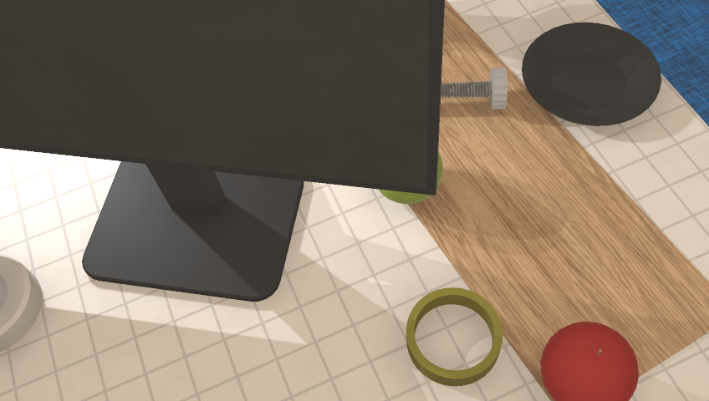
[request] Out of the bolt seen at [482, 89] and the monitor seen at [221, 115], which one is the farther away?
[reply] the bolt
[request] Which is at less depth: the plate seen at [591, 73] or the spot at [606, 317]?
[reply] the spot at [606, 317]
[request] Range to the spot at [230, 168]?
[reply] 68.2 centimetres
